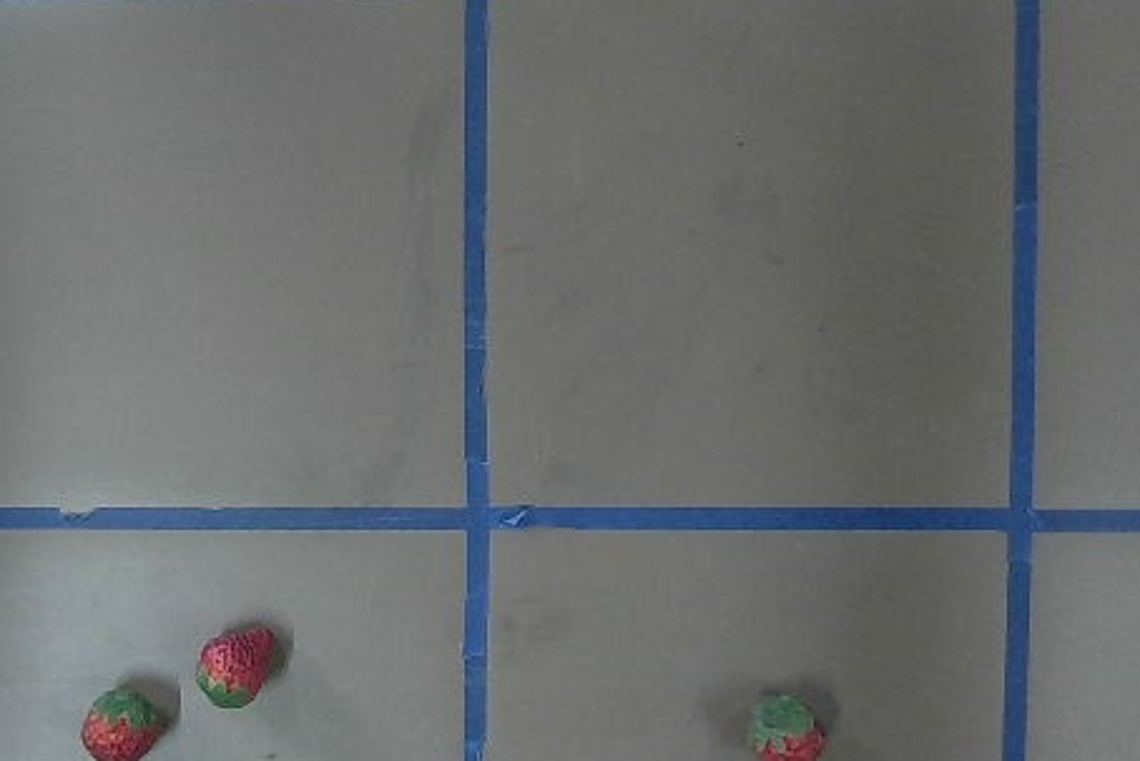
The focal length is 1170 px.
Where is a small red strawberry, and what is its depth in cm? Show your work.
Position in the image: (124, 727)
Edges: (92, 755), (147, 700)
Size in pixels = √((147 − 92)² + (755 − 700)²) = 78 px
Real size ≈ 3.2 cm
Distance from the camera = focal length × real size / size in pixels = 1170 × 3.2 / 78 = 48.0 cm
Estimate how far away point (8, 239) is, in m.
0.528
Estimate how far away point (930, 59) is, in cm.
50.4
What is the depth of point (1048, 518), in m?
0.507
